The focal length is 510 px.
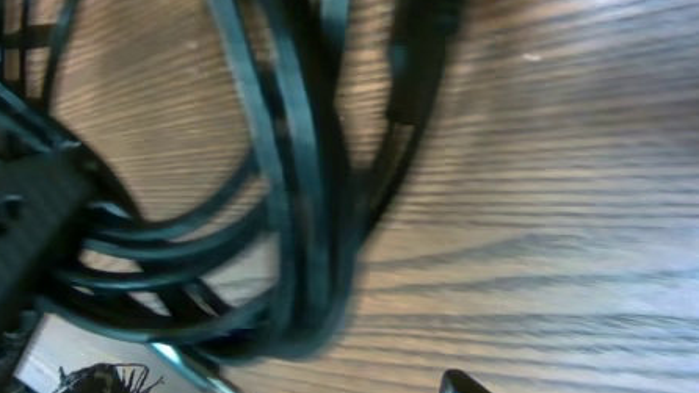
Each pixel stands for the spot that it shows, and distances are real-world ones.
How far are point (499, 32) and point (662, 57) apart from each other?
3.5 cm

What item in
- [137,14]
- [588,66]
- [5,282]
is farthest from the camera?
[137,14]

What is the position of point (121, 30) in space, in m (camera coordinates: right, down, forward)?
(-0.105, -0.076, 0.223)

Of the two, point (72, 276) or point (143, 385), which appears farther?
point (143, 385)

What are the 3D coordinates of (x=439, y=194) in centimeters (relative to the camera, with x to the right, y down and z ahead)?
(2.6, 0.0, 15.7)

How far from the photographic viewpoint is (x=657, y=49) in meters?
0.11

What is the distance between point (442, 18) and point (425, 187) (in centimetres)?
4.9

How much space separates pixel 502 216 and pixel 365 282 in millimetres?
61

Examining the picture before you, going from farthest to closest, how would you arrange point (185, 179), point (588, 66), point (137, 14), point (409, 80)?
point (185, 179) > point (137, 14) > point (409, 80) > point (588, 66)

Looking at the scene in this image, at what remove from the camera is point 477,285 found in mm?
162

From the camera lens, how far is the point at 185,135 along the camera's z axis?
0.733 ft

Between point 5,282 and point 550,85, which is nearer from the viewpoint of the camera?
point 5,282

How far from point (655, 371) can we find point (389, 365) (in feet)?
0.29

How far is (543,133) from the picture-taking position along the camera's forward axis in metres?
0.13

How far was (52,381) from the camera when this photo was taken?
1.864 feet

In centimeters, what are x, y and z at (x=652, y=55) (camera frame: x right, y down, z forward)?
(6.3, -2.9, 11.5)

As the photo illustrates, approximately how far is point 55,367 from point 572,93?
0.60 meters

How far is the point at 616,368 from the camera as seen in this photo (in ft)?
0.47

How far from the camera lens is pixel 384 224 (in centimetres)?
17.5

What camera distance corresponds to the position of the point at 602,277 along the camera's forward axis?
138mm

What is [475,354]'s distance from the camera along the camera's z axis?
172mm

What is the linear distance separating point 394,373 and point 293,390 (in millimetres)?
70

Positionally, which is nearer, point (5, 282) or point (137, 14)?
point (5, 282)
